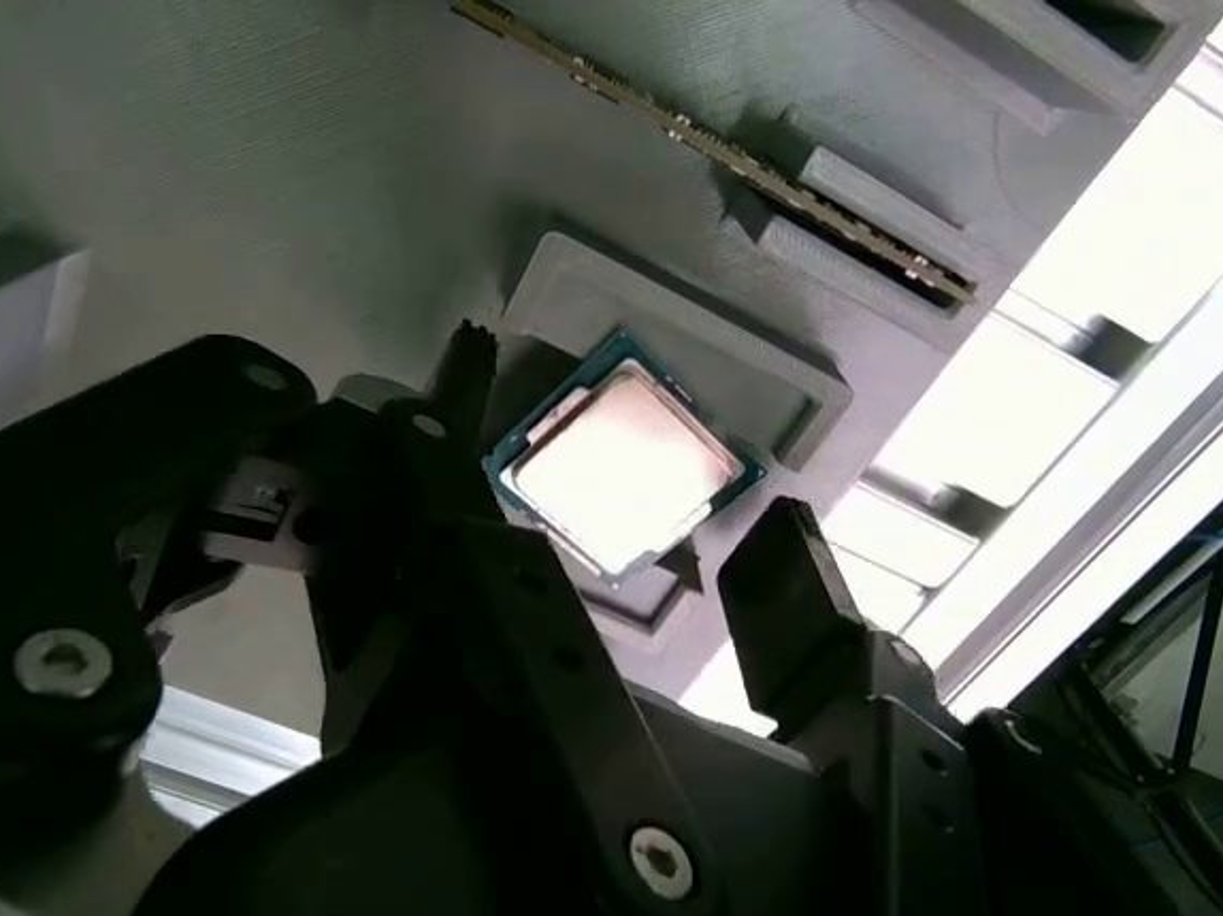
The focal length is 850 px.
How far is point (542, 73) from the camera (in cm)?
12.6
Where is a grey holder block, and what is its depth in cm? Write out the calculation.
Position in the image: (765, 388)
Edge pixels: (525, 274), (834, 423)
Size in the image = √((834 - 525)² + (423 - 274)²) = 343 px
True size ≈ 5.7 cm
Depth = focal length · true size / size in the image = 850 · 5.7 / 343 = 14.1 cm
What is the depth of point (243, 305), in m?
0.147
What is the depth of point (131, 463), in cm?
8.3
